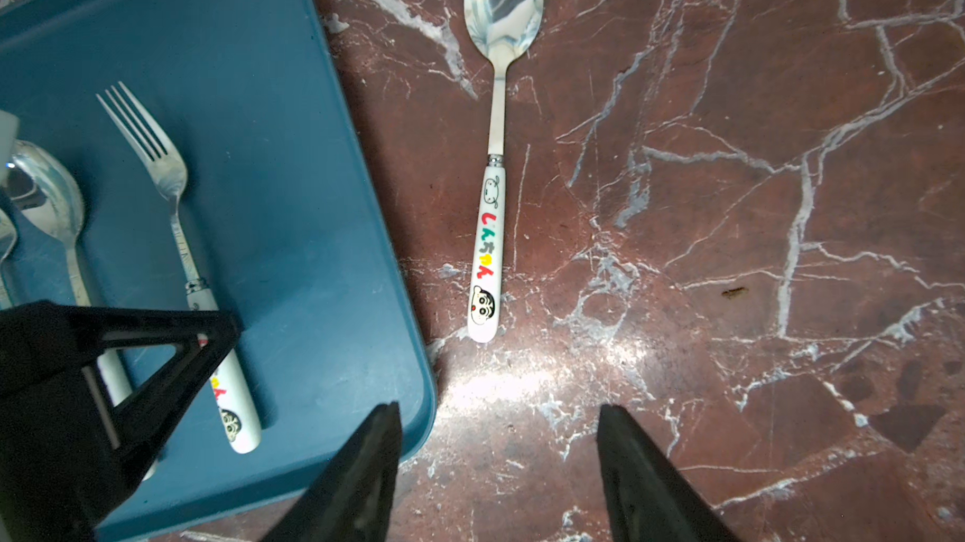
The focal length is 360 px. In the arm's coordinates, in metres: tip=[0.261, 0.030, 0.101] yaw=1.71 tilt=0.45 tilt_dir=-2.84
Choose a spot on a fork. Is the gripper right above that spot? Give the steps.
Fork: at (154, 148)
Going straight down, the gripper lands at: (512, 321)
Error right in the image ≈ -0.188 m
Error up in the image ≈ 0.083 m
Image right, in the arm's axes = (cos(yaw), sin(yaw)) = (cos(1.71), sin(1.71)) = (-0.139, 0.990)
Image up, in the arm's axes = (-sin(yaw), cos(yaw)) = (-0.990, -0.139)
Move = error right × image right + error up × image up = -0.188 × (-0.139, 0.990) + 0.083 × (-0.990, -0.139) = (-0.056, -0.198) m
Goal = tip + move = (0.261, 0.030) + (-0.056, -0.198) = (0.205, -0.168) m
Distance to move = √((-0.056)² + (-0.198)²) = 0.206 m
Lined up (within 0.02 m)? 0.206 ≥ 0.02, so no
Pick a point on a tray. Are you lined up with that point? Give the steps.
Tray: at (193, 20)
Going straight down, the gripper lands at: (512, 321)
Error right in the image ≈ -0.166 m
Error up in the image ≈ 0.145 m
Image right, in the arm's axes = (cos(yaw), sin(yaw)) = (cos(1.71), sin(1.71)) = (-0.139, 0.990)
Image up, in the arm's axes = (-sin(yaw), cos(yaw)) = (-0.990, -0.139)
Move = error right × image right + error up × image up = -0.166 × (-0.139, 0.990) + 0.145 × (-0.990, -0.139) = (-0.120, -0.184) m
Goal = tip + move = (0.261, 0.030) + (-0.120, -0.184) = (0.141, -0.154) m
Distance to move = √((-0.120)² + (-0.184)²) = 0.220 m
Lined up (within 0.02 m)? 0.220 ≥ 0.02, so no
